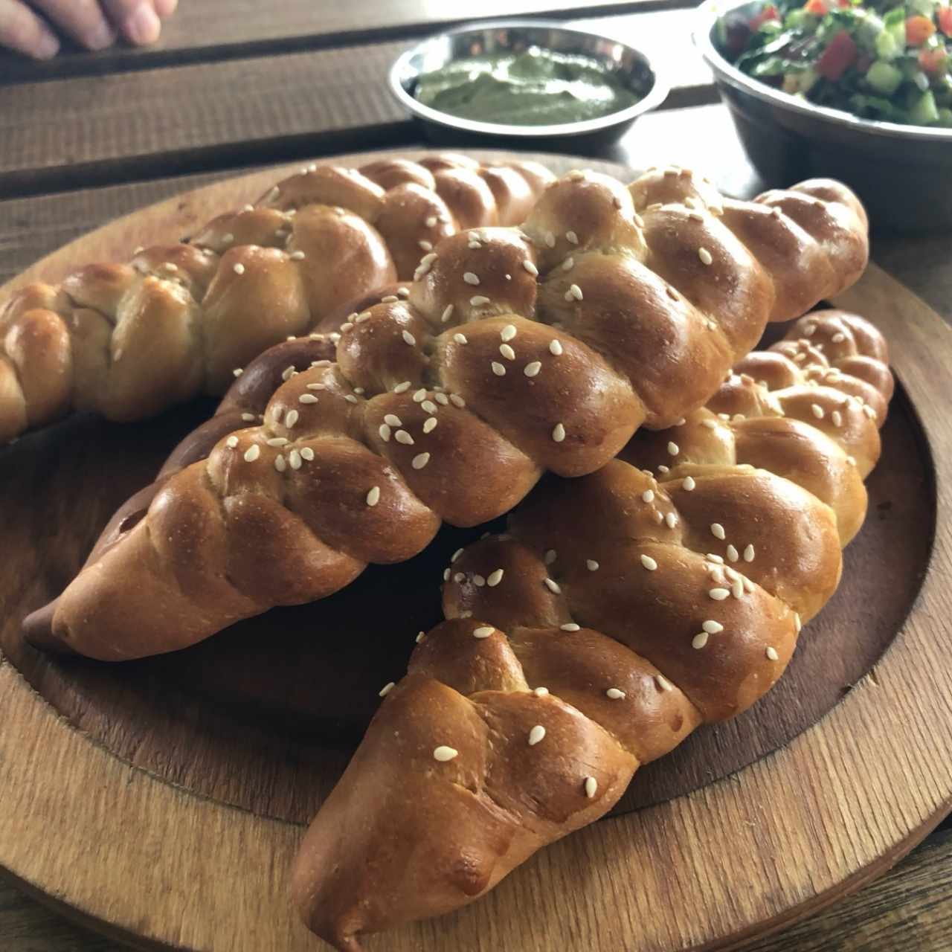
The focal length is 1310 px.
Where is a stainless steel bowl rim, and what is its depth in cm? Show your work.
Position in the image: (524, 131)
Endpoints: (390, 81), (667, 92)
Size in the image = √((667 - 390)² + (92 - 81)²) = 277 px
Actual size ≈ 10.9 cm
Distance from the camera = focal length × actual size / size in the image = 1310 × 10.9 / 277 = 51.5 cm
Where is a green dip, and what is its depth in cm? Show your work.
Position in the image: (524, 88)
Endpoints: (416, 88), (641, 94)
Size in the image = √((641 - 416)² + (94 - 88)²) = 225 px
Actual size ≈ 9.1 cm
Distance from the camera = focal length × actual size / size in the image = 1310 × 9.1 / 225 = 53.0 cm
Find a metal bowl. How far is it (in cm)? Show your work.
Position in the image: (520, 43)
Endpoints: (390, 79), (666, 85)
Size in the image = √((666 - 390)² + (85 - 79)²) = 276 px
Actual size ≈ 11.5 cm
Distance from the camera = focal length × actual size / size in the image = 1310 × 11.5 / 276 = 54.6 cm
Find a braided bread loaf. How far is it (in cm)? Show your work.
Position in the image: (469, 398)
Endpoints: (53, 632), (840, 187)
Size in the image = √((840 - 53)² + (632 - 187)²) = 904 px
Actual size ≈ 23.5 cm
Distance from the camera = focal length × actual size / size in the image = 1310 × 23.5 / 904 = 34.1 cm
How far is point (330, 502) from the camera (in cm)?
33.3
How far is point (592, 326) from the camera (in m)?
0.339
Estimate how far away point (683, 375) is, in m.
0.342
